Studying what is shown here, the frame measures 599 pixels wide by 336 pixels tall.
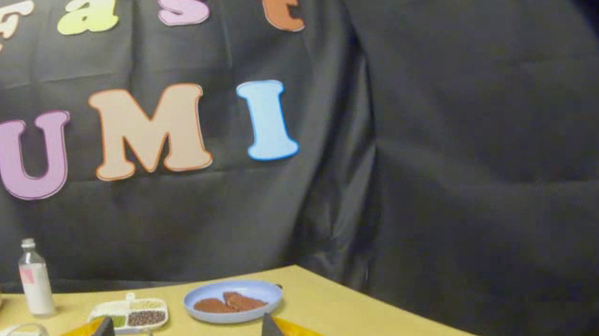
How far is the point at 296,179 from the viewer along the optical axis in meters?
1.011

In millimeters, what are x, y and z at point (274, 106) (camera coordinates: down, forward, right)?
(-242, 1050, -77)

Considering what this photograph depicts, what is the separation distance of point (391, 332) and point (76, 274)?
916 mm

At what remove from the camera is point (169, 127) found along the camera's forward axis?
91.2 centimetres

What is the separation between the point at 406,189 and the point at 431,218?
0.483 feet

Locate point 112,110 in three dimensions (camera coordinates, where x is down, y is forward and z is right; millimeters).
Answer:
(-230, 843, -576)

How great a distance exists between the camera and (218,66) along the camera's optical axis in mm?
1008

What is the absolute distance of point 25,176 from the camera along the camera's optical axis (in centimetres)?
69.1

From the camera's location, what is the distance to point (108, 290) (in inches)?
30.28

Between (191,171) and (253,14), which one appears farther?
(253,14)

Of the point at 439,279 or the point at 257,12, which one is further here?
the point at 257,12

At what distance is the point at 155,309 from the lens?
0.496 m

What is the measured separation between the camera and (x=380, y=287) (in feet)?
3.407

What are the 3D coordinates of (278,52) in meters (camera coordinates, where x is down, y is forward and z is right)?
(-0.502, 1.112, -0.050)

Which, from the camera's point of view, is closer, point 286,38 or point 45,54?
point 45,54

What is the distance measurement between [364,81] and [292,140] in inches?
16.89

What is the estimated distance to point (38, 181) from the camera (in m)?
0.711

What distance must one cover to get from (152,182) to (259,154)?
1.172 feet

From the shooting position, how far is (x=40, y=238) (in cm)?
69.1

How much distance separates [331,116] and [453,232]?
23.52 inches

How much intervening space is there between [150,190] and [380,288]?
89.3 cm
